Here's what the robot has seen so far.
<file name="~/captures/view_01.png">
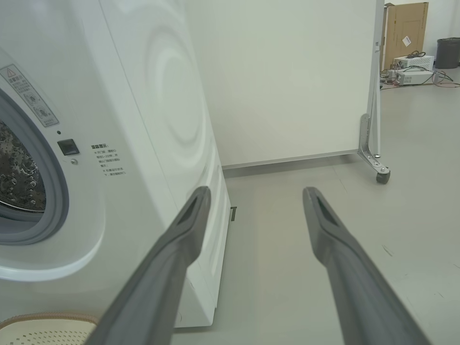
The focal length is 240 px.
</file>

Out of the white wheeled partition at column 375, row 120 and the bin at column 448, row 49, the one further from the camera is the bin.
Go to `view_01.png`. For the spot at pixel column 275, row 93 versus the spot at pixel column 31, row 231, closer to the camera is the spot at pixel column 31, row 231.
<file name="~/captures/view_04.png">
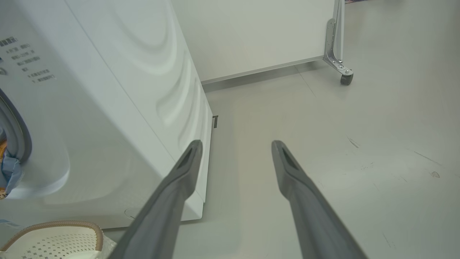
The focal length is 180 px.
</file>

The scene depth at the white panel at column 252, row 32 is 84.1 cm.
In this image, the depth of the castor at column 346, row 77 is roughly 80.4 cm.
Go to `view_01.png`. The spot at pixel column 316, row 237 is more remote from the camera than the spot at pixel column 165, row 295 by 2.8 cm.
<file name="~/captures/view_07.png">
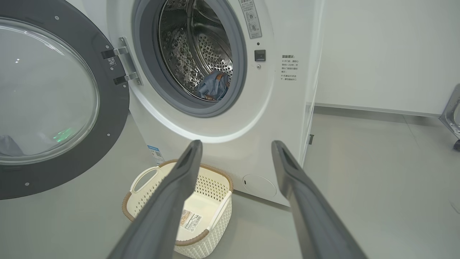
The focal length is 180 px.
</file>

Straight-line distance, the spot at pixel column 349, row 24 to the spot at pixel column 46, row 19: 111.1 cm.
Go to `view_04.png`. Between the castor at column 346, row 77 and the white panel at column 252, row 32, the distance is 49.2 cm.
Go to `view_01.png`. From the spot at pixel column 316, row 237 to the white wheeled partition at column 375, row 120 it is 117.4 cm.
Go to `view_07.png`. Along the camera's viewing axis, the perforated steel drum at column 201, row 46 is 83.5 cm out.
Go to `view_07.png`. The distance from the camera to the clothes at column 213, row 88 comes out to 58.5 cm.
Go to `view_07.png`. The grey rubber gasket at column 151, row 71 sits 50.0 cm from the camera.
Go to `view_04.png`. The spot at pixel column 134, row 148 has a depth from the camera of 26.8 cm.
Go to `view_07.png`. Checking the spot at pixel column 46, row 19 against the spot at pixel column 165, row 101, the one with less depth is the spot at pixel column 46, row 19.
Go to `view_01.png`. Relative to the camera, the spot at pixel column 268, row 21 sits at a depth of 90.7 cm.
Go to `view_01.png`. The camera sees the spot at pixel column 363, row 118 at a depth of 104.3 cm.
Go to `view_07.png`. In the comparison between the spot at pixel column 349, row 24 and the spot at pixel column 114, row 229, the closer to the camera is the spot at pixel column 114, row 229.
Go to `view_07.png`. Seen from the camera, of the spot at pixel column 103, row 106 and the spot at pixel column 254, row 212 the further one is the spot at pixel column 254, row 212.
